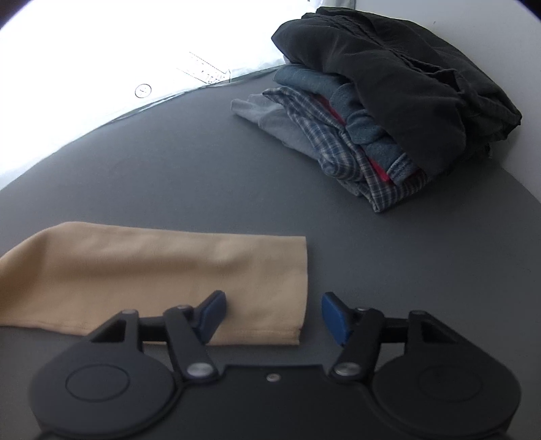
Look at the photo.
1. What's the camera depth reading for the spot at [235, 300]? Reply in plain English.
The depth of the spot at [235, 300] is 6.3 inches.
2. Find the distance between the spot at [462, 263] and the camera. Reply in plain English.
Judging by eye, the spot at [462, 263] is 7.4 inches from the camera.
3. Estimate the real-world distance between the spot at [462, 263] and the spot at [91, 320]. Reply in plain English.
The distance from the spot at [462, 263] to the spot at [91, 320] is 12.4 inches.
4. Guess how far the spot at [261, 291] is from the lens. Reply in plain English.
The depth at the spot at [261, 291] is 6.5 inches.
5. What's the camera depth reading for the spot at [261, 265]? Reply in plain English.
The spot at [261, 265] sits 6.9 inches from the camera.
6. How far does the camera sit from the spot at [91, 320]? Reply in plain English.
The camera sees the spot at [91, 320] at a depth of 5.5 inches.
